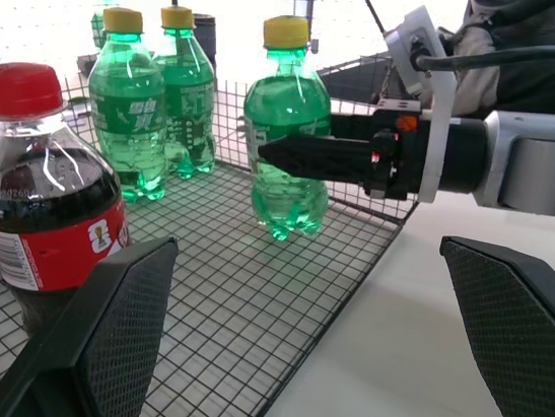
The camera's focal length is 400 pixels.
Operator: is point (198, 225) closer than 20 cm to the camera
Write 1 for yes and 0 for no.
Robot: 0
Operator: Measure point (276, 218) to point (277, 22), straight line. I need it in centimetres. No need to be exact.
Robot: 14 cm.
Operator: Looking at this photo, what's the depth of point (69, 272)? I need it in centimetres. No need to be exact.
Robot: 18 cm.
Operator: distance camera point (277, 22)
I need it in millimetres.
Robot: 254 mm.
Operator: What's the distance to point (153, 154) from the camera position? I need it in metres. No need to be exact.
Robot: 0.35 m.
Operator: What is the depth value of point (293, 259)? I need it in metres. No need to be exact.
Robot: 0.32 m.
